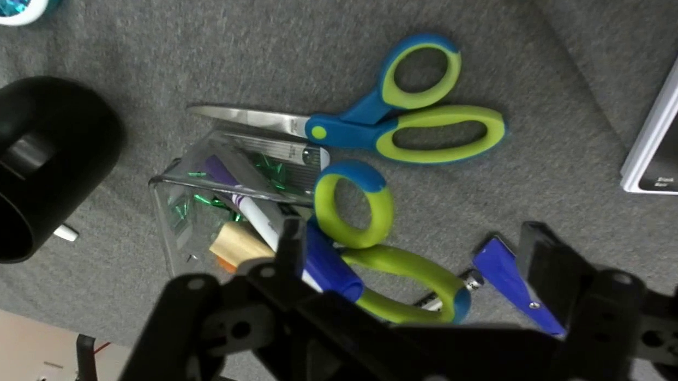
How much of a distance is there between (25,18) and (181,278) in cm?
23.9

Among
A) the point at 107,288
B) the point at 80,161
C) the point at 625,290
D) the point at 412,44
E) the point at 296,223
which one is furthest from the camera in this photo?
the point at 107,288

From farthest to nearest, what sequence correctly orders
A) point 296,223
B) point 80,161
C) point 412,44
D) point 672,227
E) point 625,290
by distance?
point 672,227 → point 80,161 → point 412,44 → point 296,223 → point 625,290

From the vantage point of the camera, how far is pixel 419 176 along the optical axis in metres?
0.29

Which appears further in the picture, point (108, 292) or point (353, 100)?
point (108, 292)

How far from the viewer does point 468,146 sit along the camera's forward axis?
257 mm

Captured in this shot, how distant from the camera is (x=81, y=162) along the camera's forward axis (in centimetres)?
25.2

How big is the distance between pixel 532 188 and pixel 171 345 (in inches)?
10.33

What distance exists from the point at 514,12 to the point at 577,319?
0.591 feet

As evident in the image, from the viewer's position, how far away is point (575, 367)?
0.238ft

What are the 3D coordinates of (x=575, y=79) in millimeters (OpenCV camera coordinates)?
(136, -64, 230)

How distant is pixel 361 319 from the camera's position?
0.09 metres

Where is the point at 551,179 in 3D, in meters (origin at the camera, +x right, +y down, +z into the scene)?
(0.145, -0.008, 0.273)

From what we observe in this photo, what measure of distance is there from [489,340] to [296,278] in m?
0.05

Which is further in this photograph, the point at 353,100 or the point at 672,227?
the point at 672,227

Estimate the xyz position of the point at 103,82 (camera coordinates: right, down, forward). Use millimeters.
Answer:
(-165, -76, 282)

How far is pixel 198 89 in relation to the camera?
275 mm

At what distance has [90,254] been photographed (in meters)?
0.41

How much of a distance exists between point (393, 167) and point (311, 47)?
0.10m

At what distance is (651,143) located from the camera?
0.758 ft

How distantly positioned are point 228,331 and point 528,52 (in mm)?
213

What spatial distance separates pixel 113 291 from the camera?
458 mm

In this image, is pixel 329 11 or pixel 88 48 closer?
pixel 329 11
